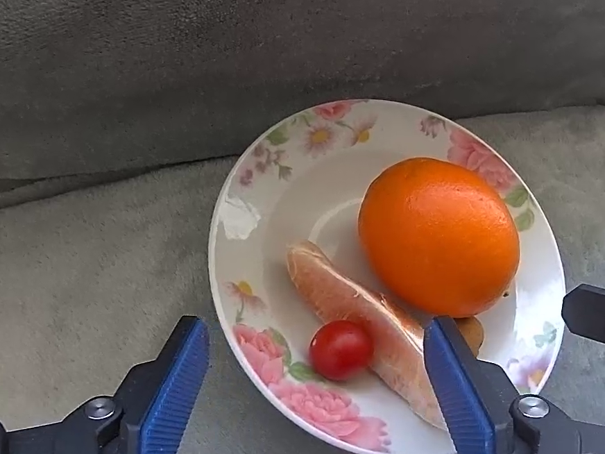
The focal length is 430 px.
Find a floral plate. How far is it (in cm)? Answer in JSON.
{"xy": [299, 185], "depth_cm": 20.8}
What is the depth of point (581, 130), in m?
0.312
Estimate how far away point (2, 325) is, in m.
0.156
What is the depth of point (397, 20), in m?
0.181
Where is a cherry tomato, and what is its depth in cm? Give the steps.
Location: (342, 348)
Edges: (311, 340), (371, 360)
Size in pixels = sqrt((371 - 311)^2 + (360 - 340)^2) = 63 px
Actual size: about 2.5 cm
Depth = focal length * actual size / size in pixels = 430 * 2.5 / 63 = 17.1 cm
